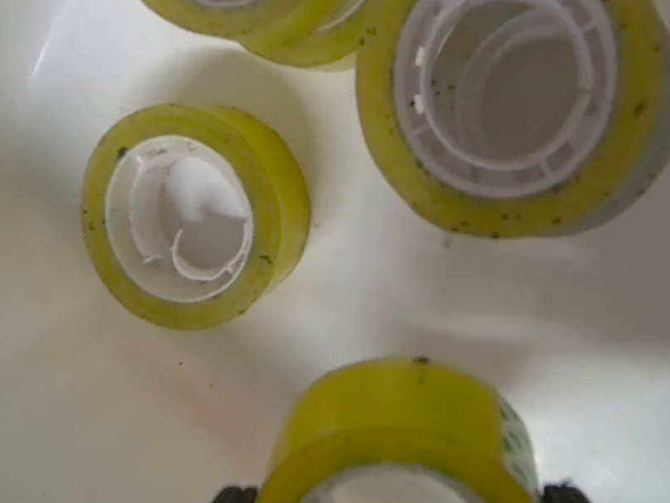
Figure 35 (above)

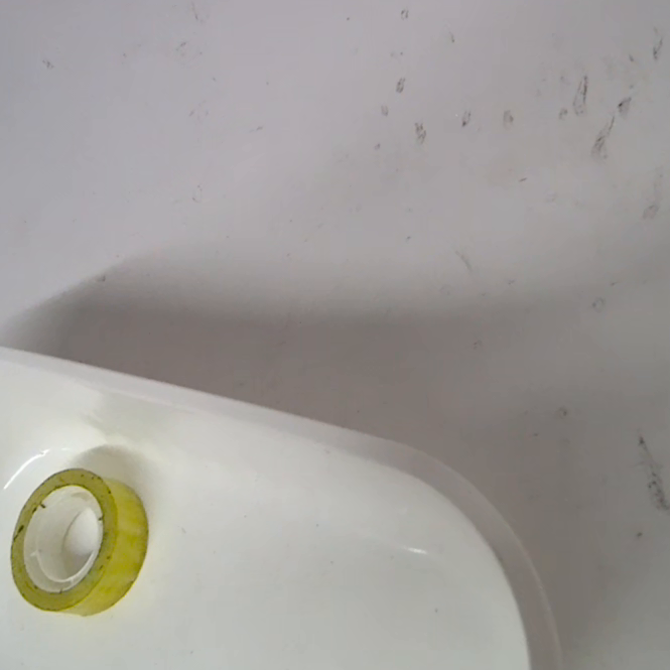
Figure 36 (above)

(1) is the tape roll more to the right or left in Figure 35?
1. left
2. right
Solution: 1. left
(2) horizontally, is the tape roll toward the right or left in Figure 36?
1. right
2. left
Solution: 2. left
